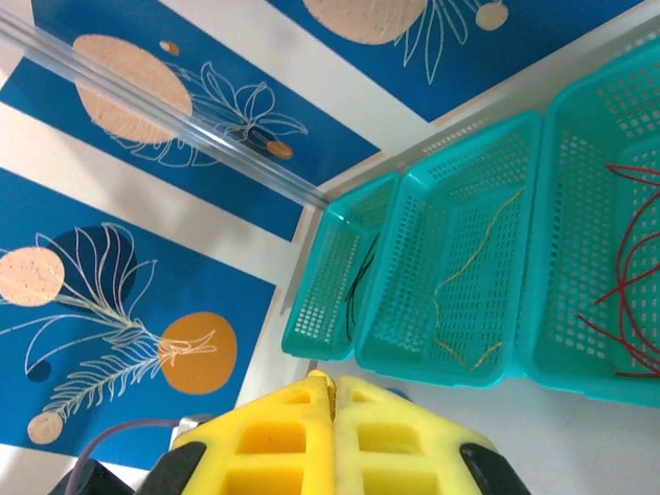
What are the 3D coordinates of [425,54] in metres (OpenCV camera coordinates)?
(0.128, -0.259, 0.551)

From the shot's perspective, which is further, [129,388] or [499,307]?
[129,388]

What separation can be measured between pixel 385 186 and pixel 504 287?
0.999ft

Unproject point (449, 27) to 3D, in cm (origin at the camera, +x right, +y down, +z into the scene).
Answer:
(14.7, -27.0, 50.4)

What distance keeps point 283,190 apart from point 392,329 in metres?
0.477

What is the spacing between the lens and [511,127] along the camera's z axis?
536 millimetres

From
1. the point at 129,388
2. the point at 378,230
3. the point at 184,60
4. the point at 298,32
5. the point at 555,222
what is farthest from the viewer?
the point at 378,230

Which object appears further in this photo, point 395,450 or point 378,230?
point 378,230

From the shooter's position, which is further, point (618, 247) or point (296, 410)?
point (618, 247)

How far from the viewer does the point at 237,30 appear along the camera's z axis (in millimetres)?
606

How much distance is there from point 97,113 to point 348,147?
19.53 inches

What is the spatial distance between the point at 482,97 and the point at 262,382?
0.689 meters

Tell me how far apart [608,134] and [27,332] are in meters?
0.913

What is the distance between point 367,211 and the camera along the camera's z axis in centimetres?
88.1

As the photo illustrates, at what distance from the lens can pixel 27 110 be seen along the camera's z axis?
737 millimetres

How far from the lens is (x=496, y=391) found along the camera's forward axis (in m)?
0.509

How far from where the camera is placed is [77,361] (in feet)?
2.354

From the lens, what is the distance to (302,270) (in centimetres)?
97.6

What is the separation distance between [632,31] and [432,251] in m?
0.378

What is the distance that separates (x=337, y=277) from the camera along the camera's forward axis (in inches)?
35.62

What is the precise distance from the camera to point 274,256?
0.944 metres

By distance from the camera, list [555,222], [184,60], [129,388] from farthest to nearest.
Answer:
[129,388] > [184,60] > [555,222]

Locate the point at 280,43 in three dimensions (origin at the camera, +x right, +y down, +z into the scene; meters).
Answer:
(-0.073, -0.301, 0.605)
